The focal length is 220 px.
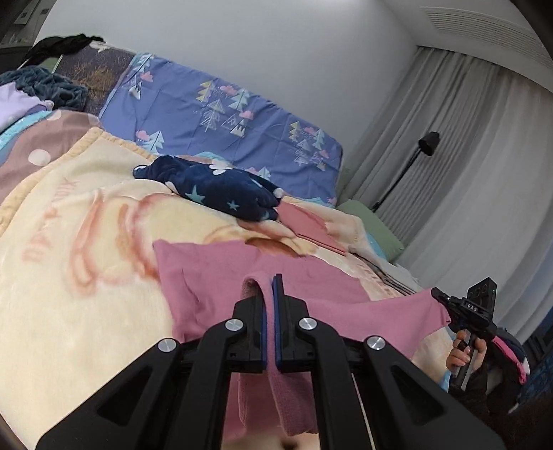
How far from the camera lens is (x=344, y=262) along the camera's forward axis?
0.616 meters

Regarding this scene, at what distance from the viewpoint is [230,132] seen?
1065mm

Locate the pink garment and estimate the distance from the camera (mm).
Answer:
(310,279), 447 mm

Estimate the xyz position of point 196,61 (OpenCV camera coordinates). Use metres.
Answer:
(-0.450, -0.940, 0.939)

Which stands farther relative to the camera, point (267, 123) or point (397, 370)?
point (267, 123)

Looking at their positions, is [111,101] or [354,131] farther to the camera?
[354,131]

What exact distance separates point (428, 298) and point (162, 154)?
3.403 feet

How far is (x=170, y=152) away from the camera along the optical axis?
0.891m

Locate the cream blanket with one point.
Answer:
(78, 297)

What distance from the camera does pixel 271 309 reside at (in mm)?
96

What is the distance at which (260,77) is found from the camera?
115.4cm

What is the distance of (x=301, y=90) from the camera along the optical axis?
1.305m

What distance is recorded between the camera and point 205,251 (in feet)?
1.134

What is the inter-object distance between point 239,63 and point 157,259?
4.232ft

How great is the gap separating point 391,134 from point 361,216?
0.774 m

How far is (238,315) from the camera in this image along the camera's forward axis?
0.089 meters

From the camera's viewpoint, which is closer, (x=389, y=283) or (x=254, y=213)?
(x=254, y=213)

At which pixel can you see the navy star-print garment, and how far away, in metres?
(220,190), 0.470 metres

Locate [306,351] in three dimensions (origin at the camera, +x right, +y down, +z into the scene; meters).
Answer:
(0.011, 0.046, 0.070)

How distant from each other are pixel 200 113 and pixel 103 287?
3.354 feet
